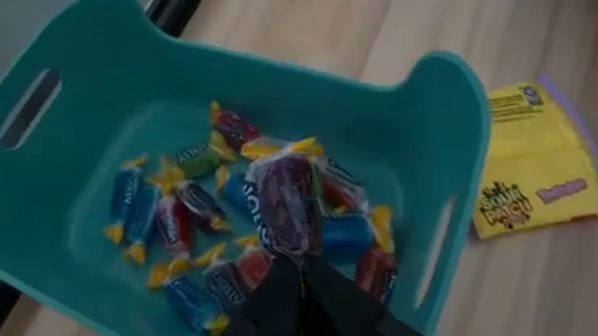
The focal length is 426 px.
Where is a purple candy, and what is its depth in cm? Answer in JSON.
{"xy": [288, 209], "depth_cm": 10.5}
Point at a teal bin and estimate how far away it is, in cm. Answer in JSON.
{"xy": [2, 193], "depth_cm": 20.1}
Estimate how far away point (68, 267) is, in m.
0.220
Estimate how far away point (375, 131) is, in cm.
21.0
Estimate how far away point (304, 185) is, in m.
0.107
